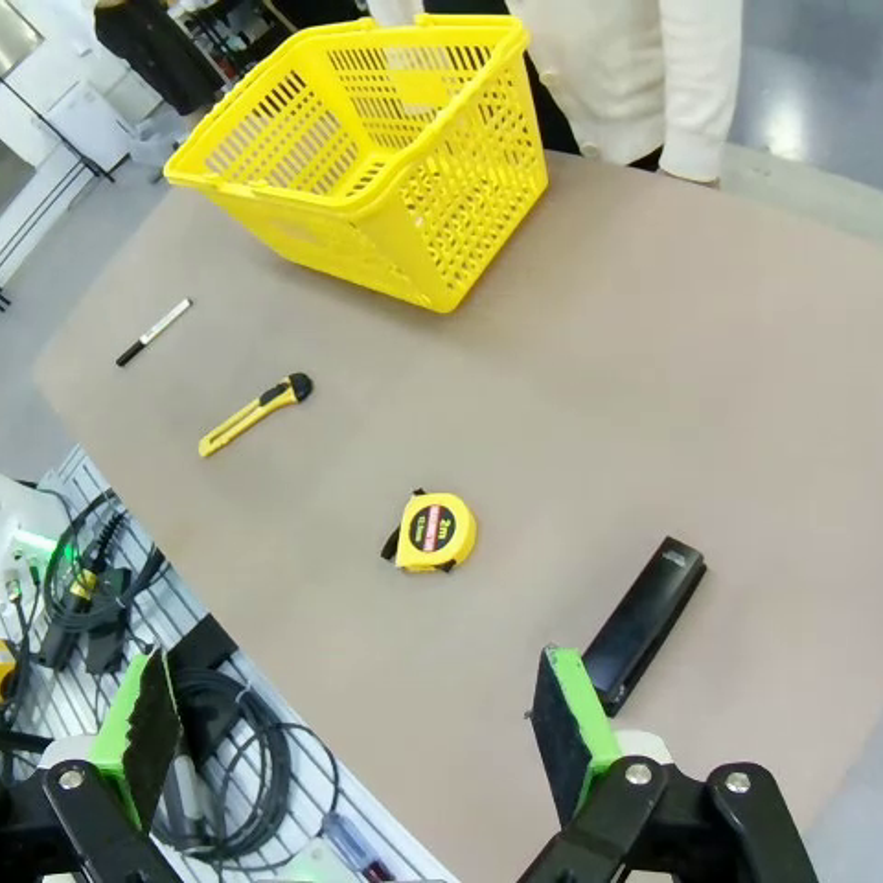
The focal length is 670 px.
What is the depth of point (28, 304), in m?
3.642
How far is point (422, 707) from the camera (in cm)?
46.2
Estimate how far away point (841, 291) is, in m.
0.420
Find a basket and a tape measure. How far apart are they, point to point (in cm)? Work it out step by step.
Basket: pixel (412, 160), depth ≈ 45.6 cm
Tape measure: pixel (433, 538), depth ≈ 49.7 cm
Gap in the image plane ≈ 27.9 cm
Depth gap = 49.7 - 45.6 = 4.1 cm
Straight-line distance = √(gap in the image plane² + depth gap²) = √(27.9² + 4.1²) = 28.2 cm
